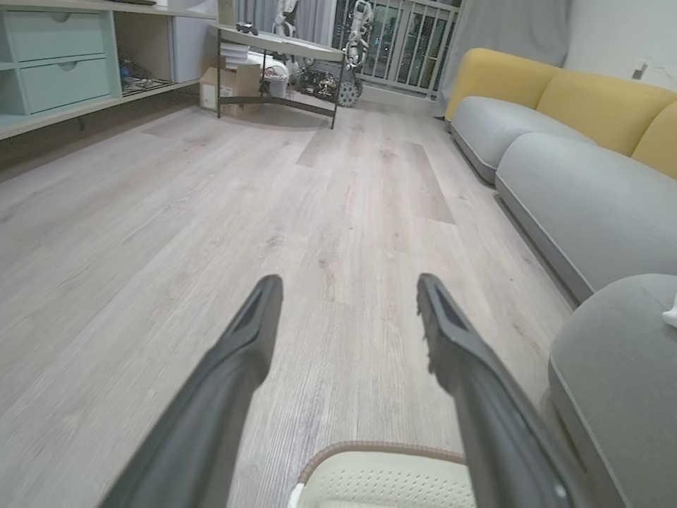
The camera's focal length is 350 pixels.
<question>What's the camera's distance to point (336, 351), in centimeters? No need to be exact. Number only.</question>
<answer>76</answer>
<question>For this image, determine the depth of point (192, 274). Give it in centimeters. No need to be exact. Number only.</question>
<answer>89</answer>
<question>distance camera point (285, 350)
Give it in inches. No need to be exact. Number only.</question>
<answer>29</answer>
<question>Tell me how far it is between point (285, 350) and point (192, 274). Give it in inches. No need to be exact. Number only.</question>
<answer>13</answer>
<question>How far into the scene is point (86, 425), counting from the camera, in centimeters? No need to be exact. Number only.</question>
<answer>56</answer>
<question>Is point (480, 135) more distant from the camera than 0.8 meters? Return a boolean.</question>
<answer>true</answer>
